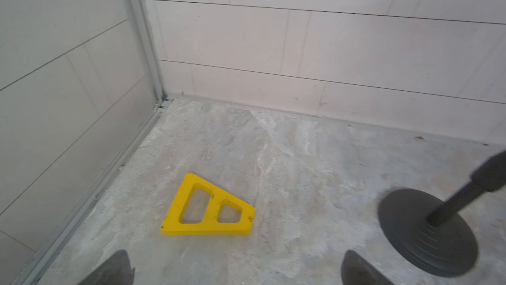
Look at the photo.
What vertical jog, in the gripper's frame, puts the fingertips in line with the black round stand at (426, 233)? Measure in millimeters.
154 millimeters down
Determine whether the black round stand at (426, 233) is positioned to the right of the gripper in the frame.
yes
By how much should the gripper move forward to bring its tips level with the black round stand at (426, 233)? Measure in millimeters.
about 140 millimeters
